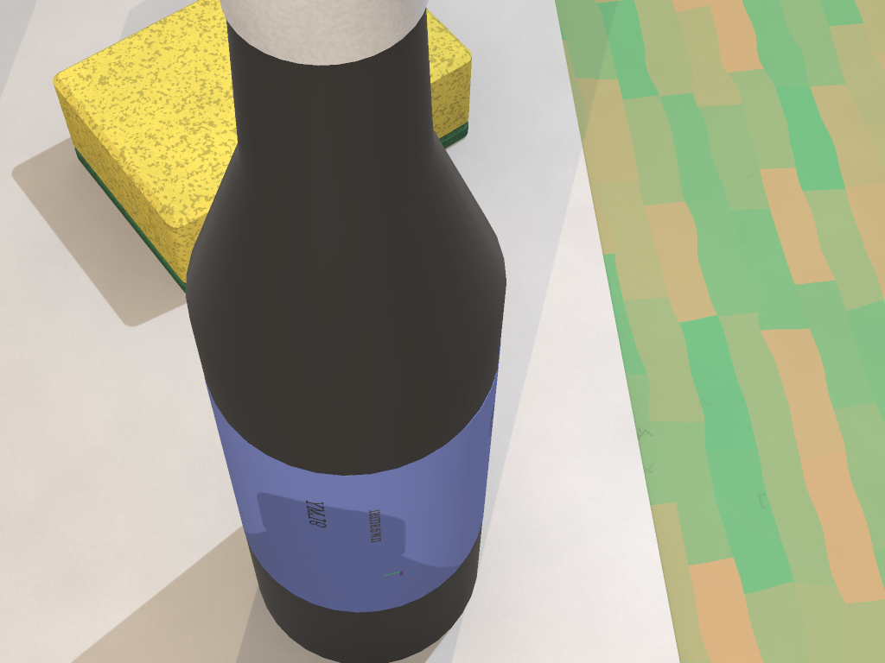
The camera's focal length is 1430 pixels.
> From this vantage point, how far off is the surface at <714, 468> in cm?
40.3 centimetres
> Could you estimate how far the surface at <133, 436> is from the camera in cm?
40.4 centimetres
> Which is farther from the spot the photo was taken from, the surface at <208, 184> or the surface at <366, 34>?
the surface at <208, 184>
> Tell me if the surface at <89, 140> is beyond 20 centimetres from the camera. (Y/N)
Y
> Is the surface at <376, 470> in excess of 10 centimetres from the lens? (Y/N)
Y
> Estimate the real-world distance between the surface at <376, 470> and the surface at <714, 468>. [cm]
15.9 centimetres
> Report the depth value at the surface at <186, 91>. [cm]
41.9 centimetres
